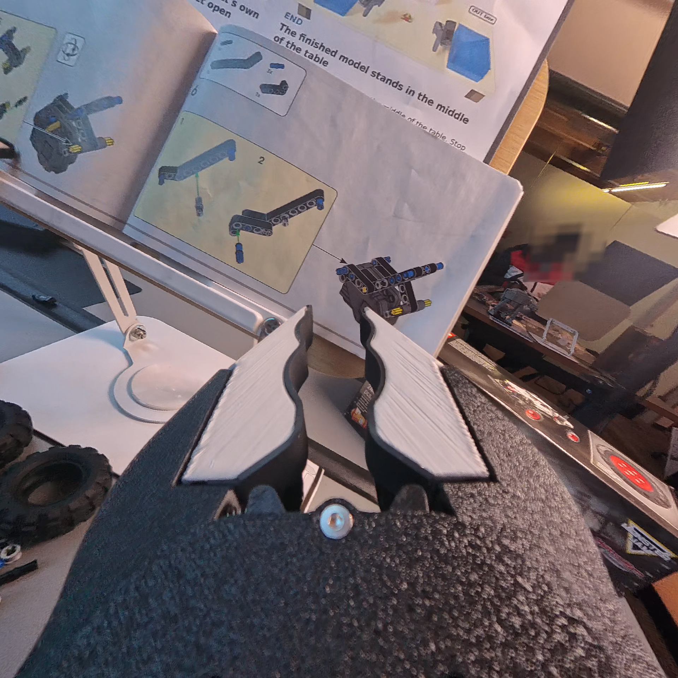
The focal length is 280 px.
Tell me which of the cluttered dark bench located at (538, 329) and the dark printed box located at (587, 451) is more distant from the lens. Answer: cluttered dark bench
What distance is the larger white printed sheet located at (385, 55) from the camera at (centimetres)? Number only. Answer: 15.9
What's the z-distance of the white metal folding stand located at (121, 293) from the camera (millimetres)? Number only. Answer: 265
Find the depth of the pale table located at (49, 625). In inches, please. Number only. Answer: 1.8
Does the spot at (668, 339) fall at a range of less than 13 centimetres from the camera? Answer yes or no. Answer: no
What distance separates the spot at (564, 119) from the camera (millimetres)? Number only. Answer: 2953
